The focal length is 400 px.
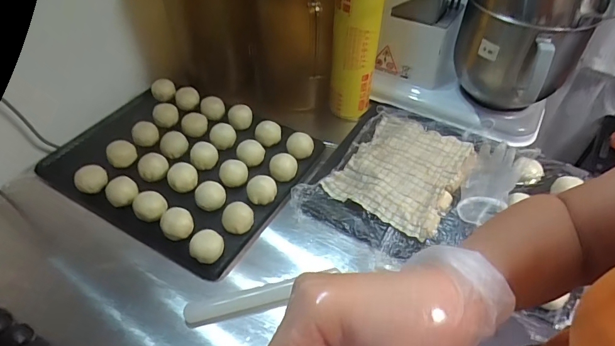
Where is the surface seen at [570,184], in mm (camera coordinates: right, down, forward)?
(466, 21, 703)

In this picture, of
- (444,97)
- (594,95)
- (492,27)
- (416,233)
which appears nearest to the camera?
(416,233)

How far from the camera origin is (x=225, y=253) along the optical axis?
624mm

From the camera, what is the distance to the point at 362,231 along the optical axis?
0.642 metres

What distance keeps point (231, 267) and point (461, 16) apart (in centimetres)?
62.4

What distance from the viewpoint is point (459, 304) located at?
7.32 inches

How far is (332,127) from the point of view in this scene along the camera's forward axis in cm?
95.0

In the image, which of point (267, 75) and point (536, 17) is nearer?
point (536, 17)

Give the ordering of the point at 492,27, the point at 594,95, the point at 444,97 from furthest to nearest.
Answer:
the point at 594,95 > the point at 444,97 > the point at 492,27

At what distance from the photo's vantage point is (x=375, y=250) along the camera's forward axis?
621 mm

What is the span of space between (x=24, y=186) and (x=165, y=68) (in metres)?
0.390

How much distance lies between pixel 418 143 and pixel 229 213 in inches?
15.23

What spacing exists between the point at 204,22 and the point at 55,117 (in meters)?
0.505

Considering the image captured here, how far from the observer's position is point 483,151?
74.7cm

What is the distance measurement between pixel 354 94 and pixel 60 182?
1.986 feet

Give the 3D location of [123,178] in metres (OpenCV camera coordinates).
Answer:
(-0.325, 0.009, 0.700)

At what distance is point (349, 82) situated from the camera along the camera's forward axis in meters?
0.806

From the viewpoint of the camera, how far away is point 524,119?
0.814 meters

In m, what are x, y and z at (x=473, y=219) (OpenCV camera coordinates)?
(0.262, 0.073, 0.628)

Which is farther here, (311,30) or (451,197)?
(311,30)

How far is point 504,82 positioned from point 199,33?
0.649 meters

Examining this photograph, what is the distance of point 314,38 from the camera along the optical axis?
746 millimetres

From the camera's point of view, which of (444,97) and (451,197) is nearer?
(451,197)
